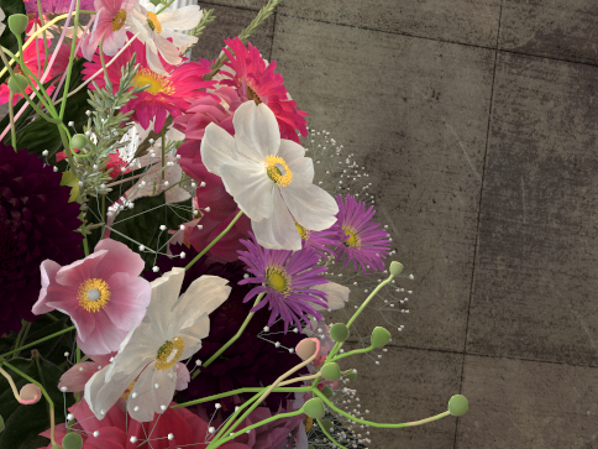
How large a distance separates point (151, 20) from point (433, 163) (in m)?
3.06

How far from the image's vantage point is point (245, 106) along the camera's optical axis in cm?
48

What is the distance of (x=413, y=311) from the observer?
3552 mm

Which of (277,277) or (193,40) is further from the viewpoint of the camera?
(193,40)

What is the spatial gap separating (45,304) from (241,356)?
0.14 meters

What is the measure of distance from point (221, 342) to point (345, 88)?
3.05 meters

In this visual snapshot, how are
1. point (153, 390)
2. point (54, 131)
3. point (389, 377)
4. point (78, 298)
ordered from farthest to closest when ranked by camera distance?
point (389, 377), point (54, 131), point (153, 390), point (78, 298)

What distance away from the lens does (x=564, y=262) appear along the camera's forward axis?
11.9 ft

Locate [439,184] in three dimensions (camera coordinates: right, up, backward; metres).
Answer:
(0.46, 0.13, -3.57)

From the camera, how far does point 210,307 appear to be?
0.45 meters

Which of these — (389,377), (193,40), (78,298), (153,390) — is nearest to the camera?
(78,298)

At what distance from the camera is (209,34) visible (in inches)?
136

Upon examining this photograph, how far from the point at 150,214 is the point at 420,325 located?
119 inches

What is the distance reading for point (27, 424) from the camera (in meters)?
0.49

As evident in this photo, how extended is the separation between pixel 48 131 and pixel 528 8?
329cm

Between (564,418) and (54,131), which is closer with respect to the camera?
(54,131)

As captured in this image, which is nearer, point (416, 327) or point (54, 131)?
point (54, 131)

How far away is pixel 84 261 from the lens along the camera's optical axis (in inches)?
15.7

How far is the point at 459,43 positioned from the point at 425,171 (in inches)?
17.4

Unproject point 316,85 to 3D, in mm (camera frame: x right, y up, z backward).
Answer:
(58, 446, -3510)

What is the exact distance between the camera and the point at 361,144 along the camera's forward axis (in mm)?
3532

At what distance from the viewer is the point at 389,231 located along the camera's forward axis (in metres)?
3.54

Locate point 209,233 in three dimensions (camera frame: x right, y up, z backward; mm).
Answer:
(-43, -4, -538)
